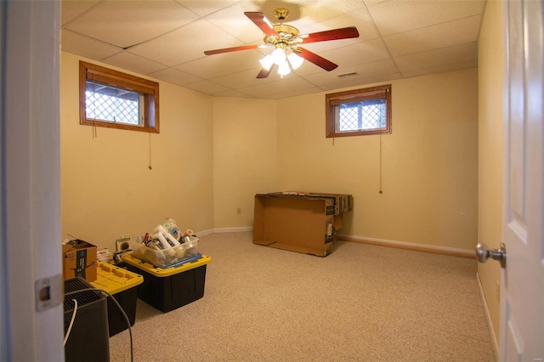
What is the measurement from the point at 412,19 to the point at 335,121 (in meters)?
2.18

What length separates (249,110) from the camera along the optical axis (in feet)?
16.0

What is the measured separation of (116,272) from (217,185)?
9.05 feet

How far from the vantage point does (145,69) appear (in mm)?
3459

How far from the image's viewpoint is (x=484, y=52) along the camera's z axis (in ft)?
7.16

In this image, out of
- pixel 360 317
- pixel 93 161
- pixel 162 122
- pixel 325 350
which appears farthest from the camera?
pixel 162 122

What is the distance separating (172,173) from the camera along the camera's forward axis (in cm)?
408

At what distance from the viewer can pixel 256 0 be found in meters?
2.05

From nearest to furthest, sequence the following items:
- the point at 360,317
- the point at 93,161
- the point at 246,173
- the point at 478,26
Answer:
the point at 360,317, the point at 478,26, the point at 93,161, the point at 246,173

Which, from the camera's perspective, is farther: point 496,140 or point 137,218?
point 137,218

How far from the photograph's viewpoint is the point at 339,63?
330 centimetres

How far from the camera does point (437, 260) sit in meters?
3.32

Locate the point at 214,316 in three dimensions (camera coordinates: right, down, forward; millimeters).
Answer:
(-445, 1051, 2068)

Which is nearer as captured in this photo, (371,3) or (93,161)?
(371,3)

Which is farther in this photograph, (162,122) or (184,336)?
(162,122)

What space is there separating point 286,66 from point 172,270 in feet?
6.59

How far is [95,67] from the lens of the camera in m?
3.15

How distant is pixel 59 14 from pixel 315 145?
167 inches

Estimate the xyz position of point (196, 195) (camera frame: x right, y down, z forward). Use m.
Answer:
(-1.25, 0.23, 4.45)

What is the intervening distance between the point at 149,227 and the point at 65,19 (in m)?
2.52

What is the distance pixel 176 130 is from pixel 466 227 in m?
4.26

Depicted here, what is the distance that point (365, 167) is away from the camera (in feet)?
13.6

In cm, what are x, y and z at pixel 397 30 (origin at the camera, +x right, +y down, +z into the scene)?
(118, -142, 250)
